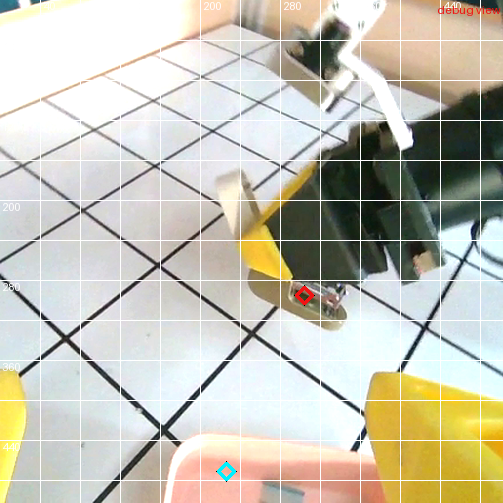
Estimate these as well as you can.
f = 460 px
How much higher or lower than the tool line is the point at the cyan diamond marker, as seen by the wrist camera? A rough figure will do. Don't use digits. Eighteen centimetres down
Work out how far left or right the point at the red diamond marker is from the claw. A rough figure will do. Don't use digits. Seven centimetres right
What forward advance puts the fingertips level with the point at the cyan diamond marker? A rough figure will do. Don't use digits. Eleven centimetres
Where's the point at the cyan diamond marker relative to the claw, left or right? Right
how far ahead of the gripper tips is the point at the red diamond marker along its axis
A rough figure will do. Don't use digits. Fifteen centimetres
